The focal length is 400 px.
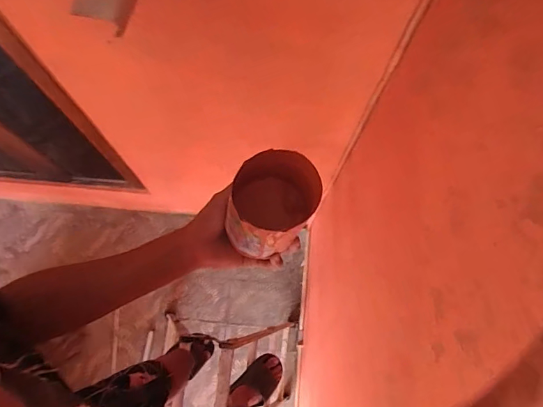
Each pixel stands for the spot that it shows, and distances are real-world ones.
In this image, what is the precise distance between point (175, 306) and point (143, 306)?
184mm

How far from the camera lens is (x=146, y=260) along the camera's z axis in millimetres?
494

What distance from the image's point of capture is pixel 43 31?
999 mm

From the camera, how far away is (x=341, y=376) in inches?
83.34

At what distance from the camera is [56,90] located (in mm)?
1242

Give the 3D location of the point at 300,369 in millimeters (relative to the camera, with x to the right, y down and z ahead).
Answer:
(164, 934, 2271)

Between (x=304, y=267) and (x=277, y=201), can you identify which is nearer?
(x=277, y=201)

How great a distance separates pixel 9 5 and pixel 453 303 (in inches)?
43.23

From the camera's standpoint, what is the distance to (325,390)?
214.0cm

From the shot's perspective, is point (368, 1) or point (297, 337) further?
point (297, 337)

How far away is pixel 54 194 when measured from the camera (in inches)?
93.43

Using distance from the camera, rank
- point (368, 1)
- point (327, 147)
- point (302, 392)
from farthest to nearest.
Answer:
point (302, 392)
point (327, 147)
point (368, 1)

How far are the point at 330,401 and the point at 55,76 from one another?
75.76 inches

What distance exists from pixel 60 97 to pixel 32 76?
0.114 metres

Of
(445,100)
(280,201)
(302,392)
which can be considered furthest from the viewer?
(302,392)

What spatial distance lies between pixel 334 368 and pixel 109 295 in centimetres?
189.4

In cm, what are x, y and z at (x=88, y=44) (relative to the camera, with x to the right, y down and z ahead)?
(-47.5, -41.3, 104.7)

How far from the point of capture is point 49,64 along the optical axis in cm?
112.4

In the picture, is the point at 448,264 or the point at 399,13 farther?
the point at 399,13

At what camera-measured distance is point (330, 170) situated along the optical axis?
5.334 feet

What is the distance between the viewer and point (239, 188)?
0.445 m

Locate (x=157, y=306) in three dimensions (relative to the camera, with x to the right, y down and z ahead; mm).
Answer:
(-668, 605, 2360)

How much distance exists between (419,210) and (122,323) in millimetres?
2034
